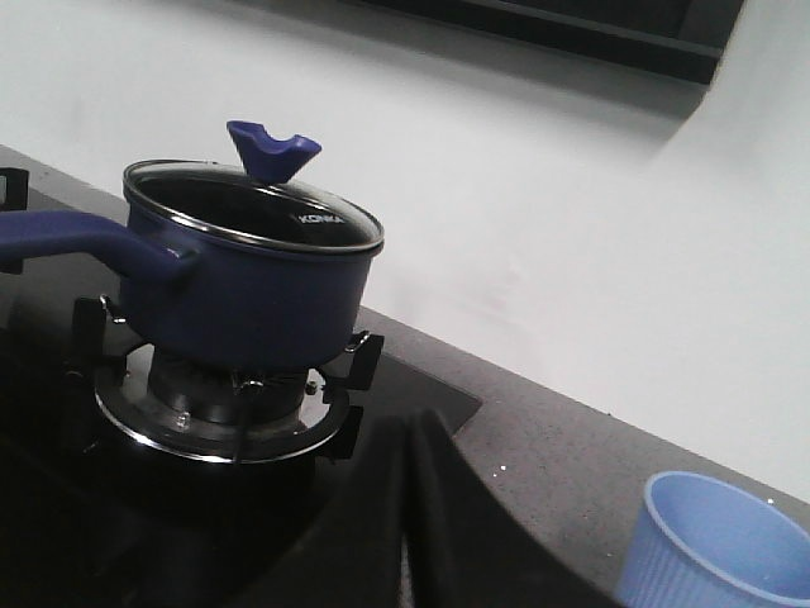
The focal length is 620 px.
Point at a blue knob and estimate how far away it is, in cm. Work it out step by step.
Position in the image: (271, 147)
Endpoints: (261, 182), (274, 137)
Size in the image = sqrt((274 - 261)**2 + (182 - 137)**2) = 47 px
Physical size ~ 3.0 cm
Depth = focal length * physical size / size in the image = 620 * 3.0 / 47 = 39.6 cm
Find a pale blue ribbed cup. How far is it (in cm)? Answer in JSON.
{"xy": [716, 538], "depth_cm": 31.6}
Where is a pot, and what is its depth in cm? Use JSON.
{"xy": [252, 297], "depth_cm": 35.6}
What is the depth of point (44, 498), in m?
0.327
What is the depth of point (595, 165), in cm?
57.2
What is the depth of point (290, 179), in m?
0.449
